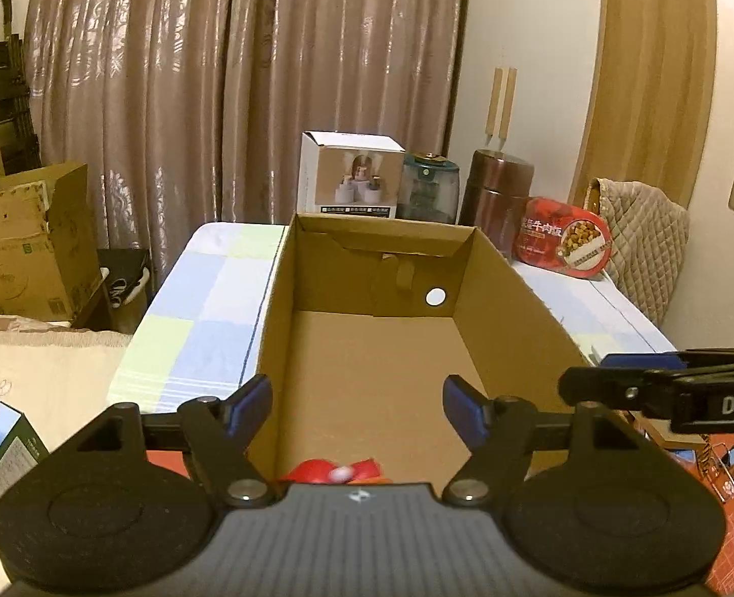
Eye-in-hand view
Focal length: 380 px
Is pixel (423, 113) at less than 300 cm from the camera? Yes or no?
Yes

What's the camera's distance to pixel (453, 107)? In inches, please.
Its depth is about 52.4 in.

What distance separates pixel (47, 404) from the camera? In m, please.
Close to 0.530 m.

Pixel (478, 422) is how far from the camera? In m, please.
0.108 m, roughly.

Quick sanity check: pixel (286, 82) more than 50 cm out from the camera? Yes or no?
Yes

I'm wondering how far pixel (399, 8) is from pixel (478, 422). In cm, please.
149.4 cm or so.

